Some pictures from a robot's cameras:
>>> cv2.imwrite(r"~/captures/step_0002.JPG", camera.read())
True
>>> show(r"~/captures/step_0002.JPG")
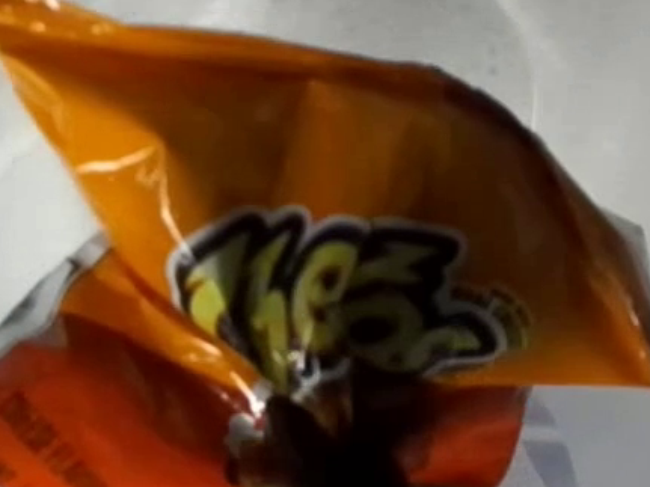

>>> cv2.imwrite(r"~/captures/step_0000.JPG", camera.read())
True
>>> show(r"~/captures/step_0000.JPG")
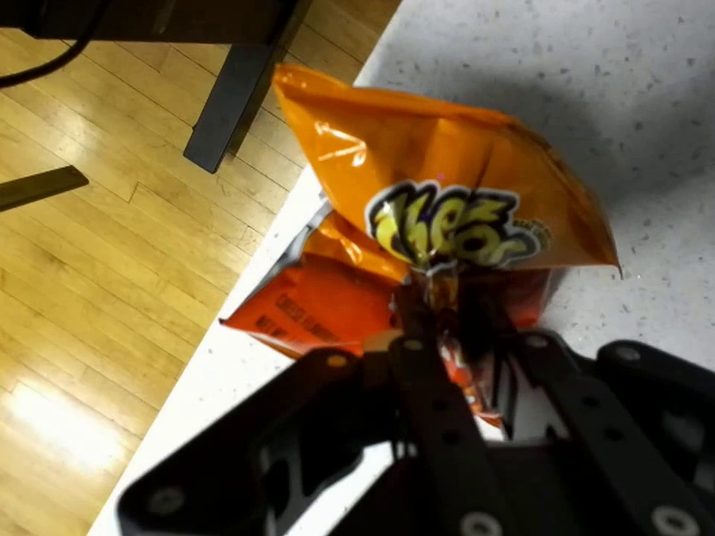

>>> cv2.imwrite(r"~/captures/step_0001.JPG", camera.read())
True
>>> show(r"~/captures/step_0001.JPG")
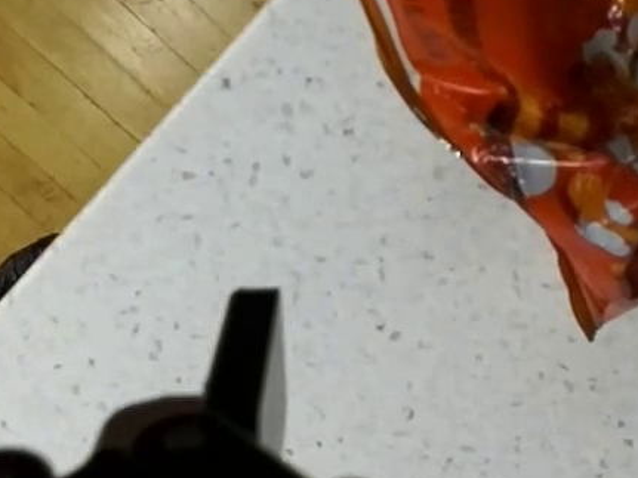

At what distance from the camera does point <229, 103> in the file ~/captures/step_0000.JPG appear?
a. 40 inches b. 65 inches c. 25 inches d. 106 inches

a

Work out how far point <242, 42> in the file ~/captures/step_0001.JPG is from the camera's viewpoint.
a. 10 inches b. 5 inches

a

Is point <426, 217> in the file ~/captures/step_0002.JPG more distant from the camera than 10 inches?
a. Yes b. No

b

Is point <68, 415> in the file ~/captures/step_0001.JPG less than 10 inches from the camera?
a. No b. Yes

a

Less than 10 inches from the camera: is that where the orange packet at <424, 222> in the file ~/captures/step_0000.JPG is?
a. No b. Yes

b

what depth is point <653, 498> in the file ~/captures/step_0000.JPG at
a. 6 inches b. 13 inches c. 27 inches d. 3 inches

d

